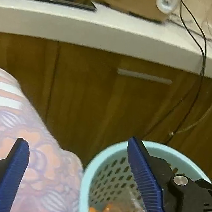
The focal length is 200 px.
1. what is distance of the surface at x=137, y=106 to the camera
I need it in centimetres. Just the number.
52.0
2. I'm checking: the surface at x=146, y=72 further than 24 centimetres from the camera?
yes
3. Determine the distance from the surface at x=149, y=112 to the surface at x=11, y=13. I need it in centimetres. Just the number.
41.0
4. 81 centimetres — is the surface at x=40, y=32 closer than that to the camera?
yes
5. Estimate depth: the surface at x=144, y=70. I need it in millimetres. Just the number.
450
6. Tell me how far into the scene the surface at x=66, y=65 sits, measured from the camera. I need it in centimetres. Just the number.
41.3
